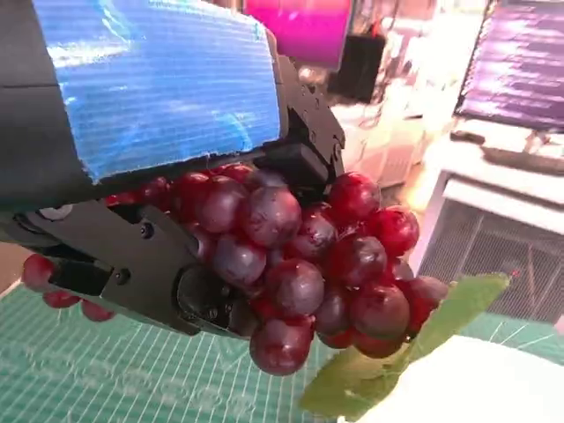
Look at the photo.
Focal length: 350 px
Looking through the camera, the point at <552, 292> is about 1.307 metres away.
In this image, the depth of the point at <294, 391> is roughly 0.294 metres.
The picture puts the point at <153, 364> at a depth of 0.295 metres.
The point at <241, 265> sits 0.097 metres from the camera.
